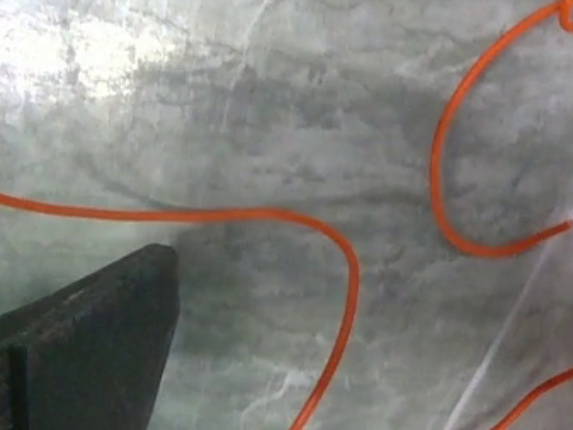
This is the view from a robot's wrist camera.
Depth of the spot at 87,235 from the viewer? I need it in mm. 161
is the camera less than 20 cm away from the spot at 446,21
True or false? True
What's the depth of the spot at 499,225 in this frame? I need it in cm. 15.4
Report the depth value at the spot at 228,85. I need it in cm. 15.0
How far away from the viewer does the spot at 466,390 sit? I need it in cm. 16.5
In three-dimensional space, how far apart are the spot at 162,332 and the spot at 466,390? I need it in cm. 6.8
